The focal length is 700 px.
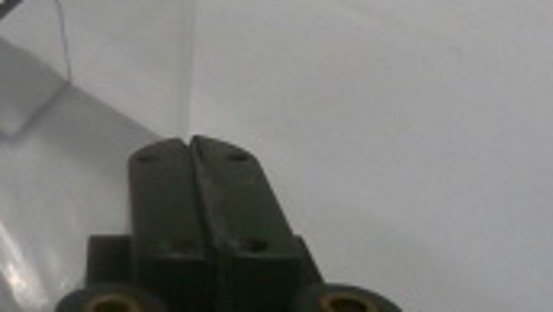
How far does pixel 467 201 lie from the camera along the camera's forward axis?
18.3 centimetres

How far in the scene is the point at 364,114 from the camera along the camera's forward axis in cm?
19.5

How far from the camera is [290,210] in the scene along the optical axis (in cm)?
17.5

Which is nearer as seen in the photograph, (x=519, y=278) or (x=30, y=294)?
(x=30, y=294)

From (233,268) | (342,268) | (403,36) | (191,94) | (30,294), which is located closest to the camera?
(233,268)

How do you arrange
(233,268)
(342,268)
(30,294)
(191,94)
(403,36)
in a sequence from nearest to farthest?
(233,268), (30,294), (342,268), (191,94), (403,36)

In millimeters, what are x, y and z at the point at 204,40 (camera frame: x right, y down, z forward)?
(-21, -34, 203)

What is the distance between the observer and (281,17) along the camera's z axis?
212 mm

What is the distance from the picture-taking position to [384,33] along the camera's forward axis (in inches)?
8.39

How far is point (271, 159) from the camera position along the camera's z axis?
0.18 meters

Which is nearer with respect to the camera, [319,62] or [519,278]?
[519,278]

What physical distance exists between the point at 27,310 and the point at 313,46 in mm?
110

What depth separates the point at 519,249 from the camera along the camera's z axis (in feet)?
0.58

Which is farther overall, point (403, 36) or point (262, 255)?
point (403, 36)

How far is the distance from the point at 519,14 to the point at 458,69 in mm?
31

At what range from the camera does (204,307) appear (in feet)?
0.26

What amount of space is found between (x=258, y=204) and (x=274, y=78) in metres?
0.11

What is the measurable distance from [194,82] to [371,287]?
0.07 m

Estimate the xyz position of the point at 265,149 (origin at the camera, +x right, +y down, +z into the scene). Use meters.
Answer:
(-0.004, -0.002, 0.184)

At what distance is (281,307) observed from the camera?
8.1 cm

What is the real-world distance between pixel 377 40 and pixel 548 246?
0.234 feet

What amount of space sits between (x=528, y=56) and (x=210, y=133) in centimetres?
9.4

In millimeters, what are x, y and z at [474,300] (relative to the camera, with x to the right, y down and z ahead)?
(42, 32, 168)
